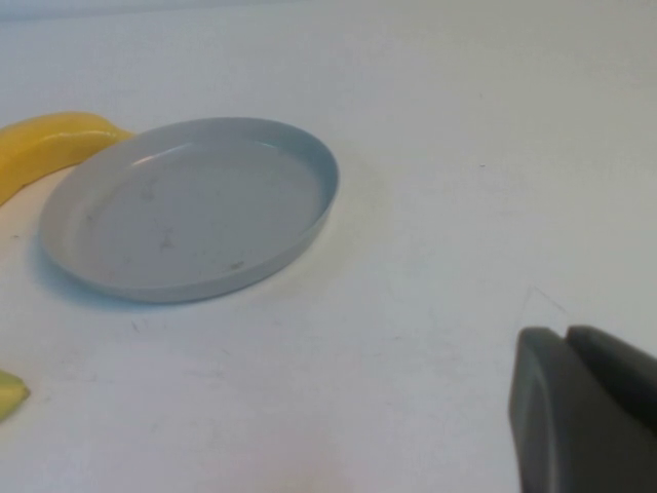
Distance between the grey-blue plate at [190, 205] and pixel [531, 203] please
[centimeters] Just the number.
22.6
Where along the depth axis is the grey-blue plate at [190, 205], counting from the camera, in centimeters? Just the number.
42.6
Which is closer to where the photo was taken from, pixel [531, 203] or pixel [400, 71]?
pixel [531, 203]
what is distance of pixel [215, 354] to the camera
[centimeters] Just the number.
32.0
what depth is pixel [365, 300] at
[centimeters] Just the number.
34.4
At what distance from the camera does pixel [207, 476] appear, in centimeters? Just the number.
26.6
